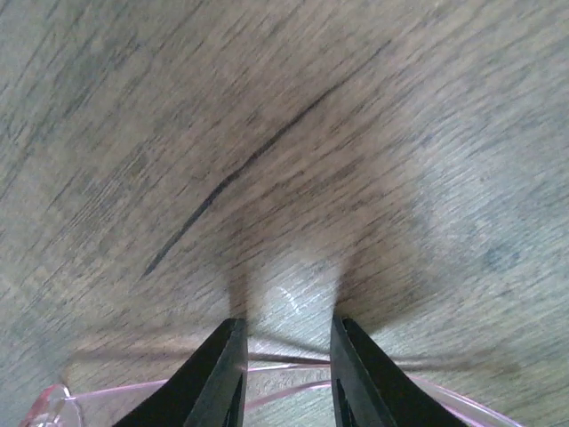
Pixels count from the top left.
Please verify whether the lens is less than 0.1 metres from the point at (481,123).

yes

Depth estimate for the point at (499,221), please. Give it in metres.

0.078 metres

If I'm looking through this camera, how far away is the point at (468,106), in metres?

0.069 metres

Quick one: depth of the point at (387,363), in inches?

2.7 inches

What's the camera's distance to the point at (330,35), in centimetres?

6.6 centimetres

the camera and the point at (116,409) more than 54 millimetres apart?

yes

